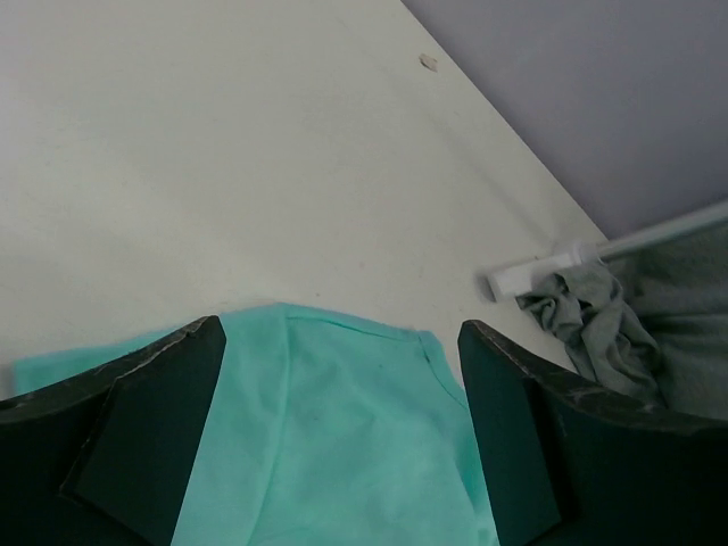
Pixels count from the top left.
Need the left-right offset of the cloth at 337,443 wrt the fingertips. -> I'd say 0.3in left.
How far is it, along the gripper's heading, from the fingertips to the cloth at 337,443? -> The cloth at 337,443: 0.8in.
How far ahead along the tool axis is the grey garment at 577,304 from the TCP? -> I'd say 7.5in.
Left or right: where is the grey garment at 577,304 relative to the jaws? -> Right!
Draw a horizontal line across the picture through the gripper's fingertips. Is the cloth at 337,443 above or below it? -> In the picture, the cloth at 337,443 is below the gripper's fingertips.
